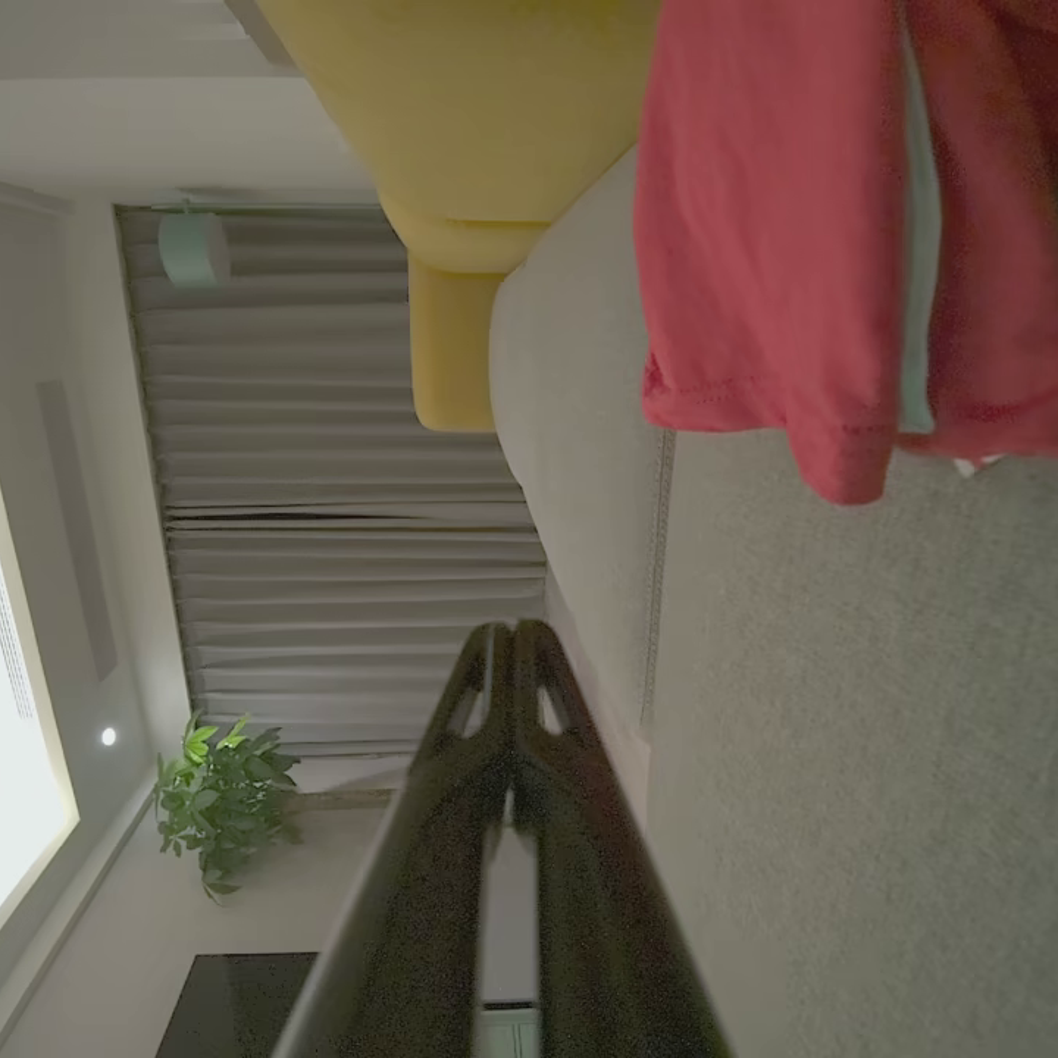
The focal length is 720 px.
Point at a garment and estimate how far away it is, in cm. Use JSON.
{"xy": [775, 166], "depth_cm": 15.9}
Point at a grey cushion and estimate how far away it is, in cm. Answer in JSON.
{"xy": [585, 450], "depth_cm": 69.9}
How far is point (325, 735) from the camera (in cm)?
428.4
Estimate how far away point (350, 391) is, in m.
3.592
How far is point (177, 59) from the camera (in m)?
1.493
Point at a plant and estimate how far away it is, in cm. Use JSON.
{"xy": [219, 795], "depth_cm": 329.0}
